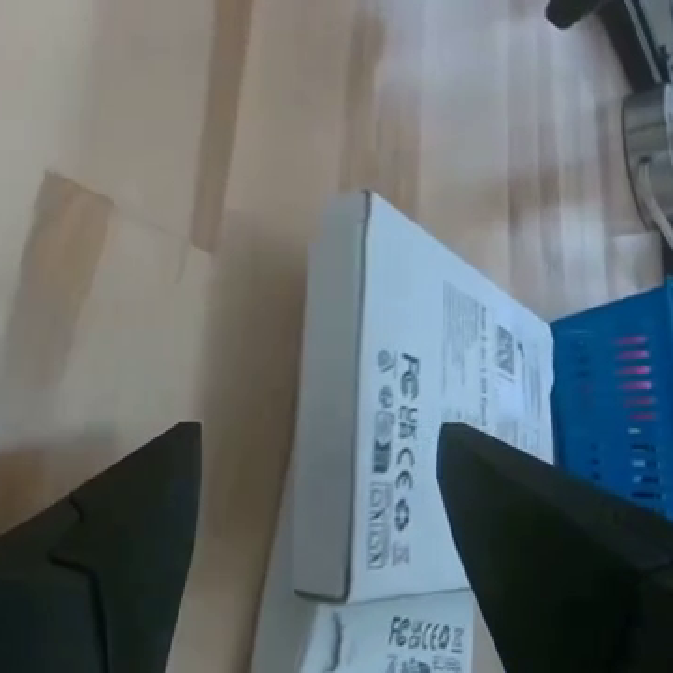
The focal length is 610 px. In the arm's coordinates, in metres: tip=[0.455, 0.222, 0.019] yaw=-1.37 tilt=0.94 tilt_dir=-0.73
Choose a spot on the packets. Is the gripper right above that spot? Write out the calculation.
Packets: pixel (386, 421)
Spot straight below the gripper: (208, 440)
Error right in the image ≈ 0.018 m
Error up in the image ≈ 0.003 m
Image right, in the arm's axes = (cos(yaw), sin(yaw)) = (cos(-1.37), sin(-1.37)) = (0.199, -0.980)
Image up, in the arm's axes = (-sin(yaw), cos(yaw)) = (0.980, 0.199)
Move = error right * image right + error up * image up = 0.018 * (0.199, -0.980) + 0.003 * (0.980, 0.199) = (0.007, -0.017) m
Goal = tip + move = (0.455, 0.222) + (0.007, -0.017) = (0.462, 0.205) m
Distance to move = sqrt(0.007^2 + (-0.017)^2) = 0.018 m
Lined up (within 0.02 m)? 0.018 < 0.02, so yes
